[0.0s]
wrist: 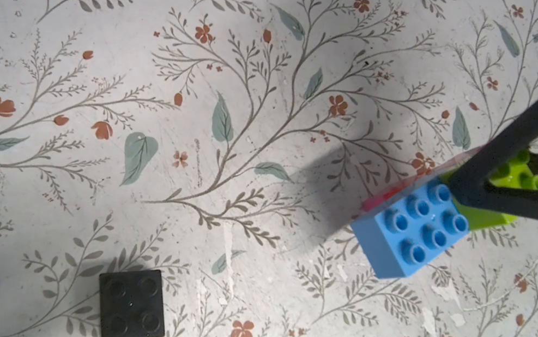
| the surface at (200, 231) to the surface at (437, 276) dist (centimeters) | 17.0 |
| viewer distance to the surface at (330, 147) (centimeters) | 27.4 |
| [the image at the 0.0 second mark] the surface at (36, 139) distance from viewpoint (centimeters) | 18.3 |
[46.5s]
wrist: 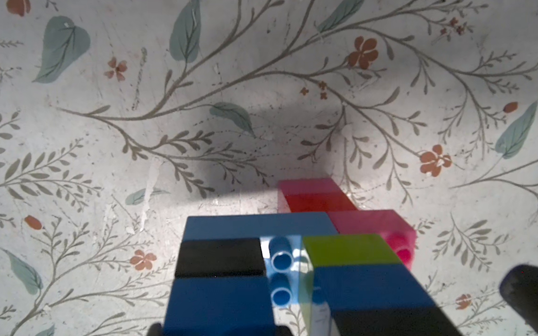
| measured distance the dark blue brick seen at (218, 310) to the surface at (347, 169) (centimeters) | 12.1 |
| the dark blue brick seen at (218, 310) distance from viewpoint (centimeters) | 9.0 |
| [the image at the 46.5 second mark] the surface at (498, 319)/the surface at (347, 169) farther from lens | surface at (498, 319) |
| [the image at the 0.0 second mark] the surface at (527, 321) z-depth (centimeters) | 30.6 |
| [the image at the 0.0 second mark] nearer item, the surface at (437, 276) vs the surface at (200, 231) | surface at (200, 231) |
